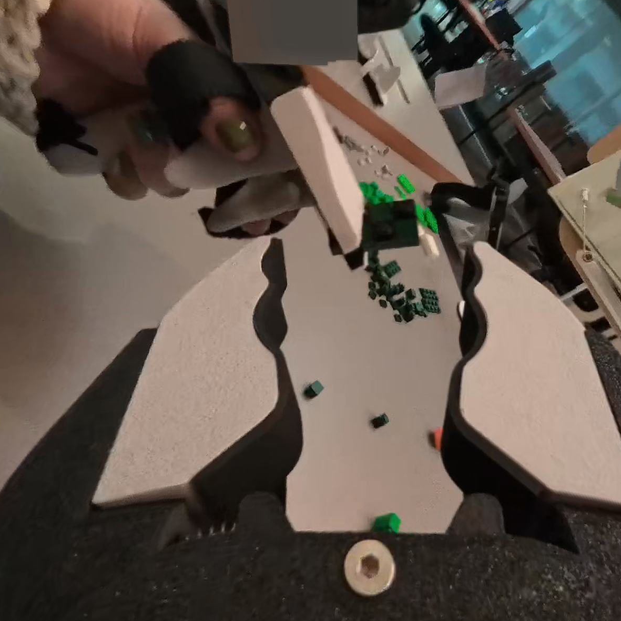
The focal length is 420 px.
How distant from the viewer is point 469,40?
2961 millimetres

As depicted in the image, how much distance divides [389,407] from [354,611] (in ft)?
1.064

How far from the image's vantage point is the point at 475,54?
3.142m

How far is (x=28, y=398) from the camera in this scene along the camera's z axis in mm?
212

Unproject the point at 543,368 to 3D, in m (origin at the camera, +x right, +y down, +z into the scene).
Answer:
(0.045, 0.011, 0.076)

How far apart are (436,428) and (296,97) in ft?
1.097

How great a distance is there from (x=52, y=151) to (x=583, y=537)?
225mm

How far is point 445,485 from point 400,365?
109mm

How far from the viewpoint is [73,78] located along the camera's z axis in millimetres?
183

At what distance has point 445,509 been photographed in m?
0.347

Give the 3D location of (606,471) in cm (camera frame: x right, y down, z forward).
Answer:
(4.5, 2.4, 6.0)

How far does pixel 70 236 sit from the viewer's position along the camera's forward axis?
25.8 cm

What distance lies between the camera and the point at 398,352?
16.05 inches

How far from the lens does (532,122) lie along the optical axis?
174.51 inches

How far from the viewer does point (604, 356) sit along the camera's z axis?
3.03 inches

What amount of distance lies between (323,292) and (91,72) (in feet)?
0.771

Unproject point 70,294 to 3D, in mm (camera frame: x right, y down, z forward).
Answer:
(-121, -10, 244)

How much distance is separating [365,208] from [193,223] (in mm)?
201
